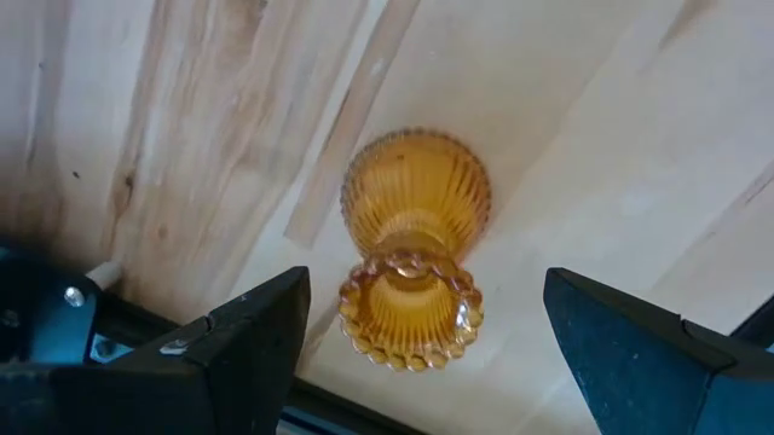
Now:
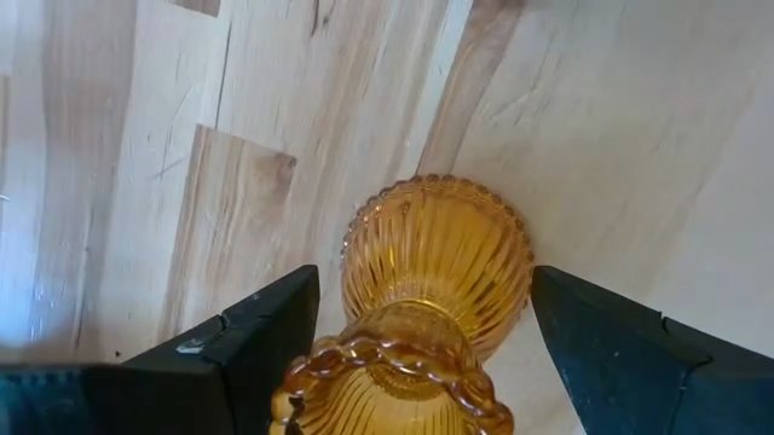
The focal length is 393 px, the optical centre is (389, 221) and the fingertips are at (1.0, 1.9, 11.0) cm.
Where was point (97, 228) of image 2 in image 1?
[52, 46]
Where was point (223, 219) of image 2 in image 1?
[191, 50]
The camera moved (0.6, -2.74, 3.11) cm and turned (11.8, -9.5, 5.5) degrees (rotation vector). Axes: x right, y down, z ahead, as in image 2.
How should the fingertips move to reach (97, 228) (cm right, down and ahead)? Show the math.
Same point in image 1: (52, 46)
Lens distortion: small
With the camera's turn undone = (52, 46) rotated by (-11.8, 9.5, -5.5) degrees = (157, 174)
Parallax in x = 157 − 97 = 60 px
Pixels from centre = 157 − 389 = -232 px
Depth = (focal length × move right − pixels from centre × move ahead) / parallax = (393 × 0.6 − (-232) × 3.11) / 60 = (235.8 − (-721.52)) / 60 = 957.32 / 60 = 16.0 cm
Right of the camera ≈ -12.1 cm
Down from the camera ≈ 0.3 cm
From the fingertips = (right, down, depth) − fingertips = (-12.1, 0.3, 16.0) − (1.0, 1.9, 11.0) = (-13.1, -1.6, 5.0) cm
Between the fingers? no
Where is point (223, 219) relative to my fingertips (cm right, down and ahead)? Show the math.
Same point in image 1: (191, 50)
Lens distortion: small
With the camera's turn undone = (191, 50) rotated by (-11.8, 9.5, -5.5) degrees = (266, 161)
Parallax in y = 161 − 219 = -58 px
Pixels from centre = 161 − 221 = -60 px
Depth = (focal length × move down − pixels from centre × move ahead) / parallax = (393 × (-2.74) − (-60) × 3.11) / (-58) = (-1076.82 − (-186.6)) / (-58) = -890.22 / (-58) = 15.3 cm
Right of the camera = (x − centre x) × depth / focal length = (223 − 389) × 15.3 / 393 = -6.5 cm
Down from the camera = (y − centre y) × depth / focal length = (219 − 221) × 15.3 / 393 = -0.1 cm
From the fingertips = (right, down, depth) − fingertips = (-6.5, -0.1, 15.3) − (1.0, 1.9, 11.0) = (-7.5, -2.0, 4.3) cm
Between the fingers? no
